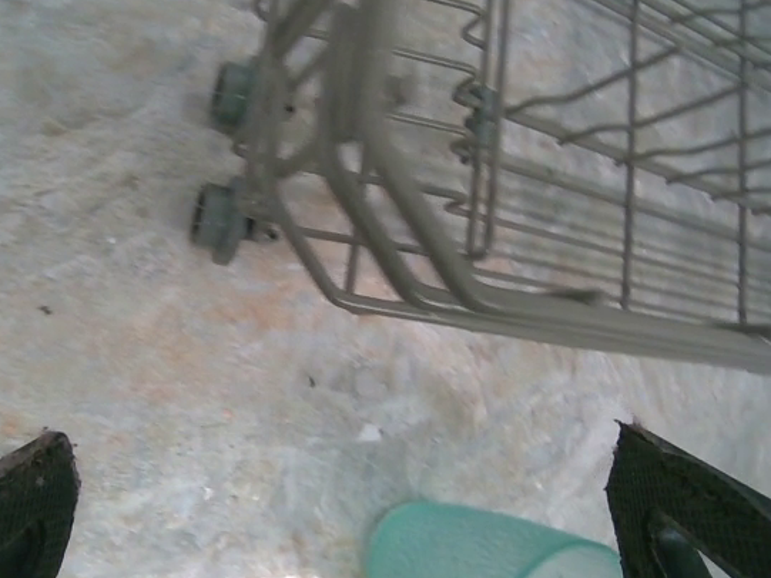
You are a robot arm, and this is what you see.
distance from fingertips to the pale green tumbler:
5.5 in
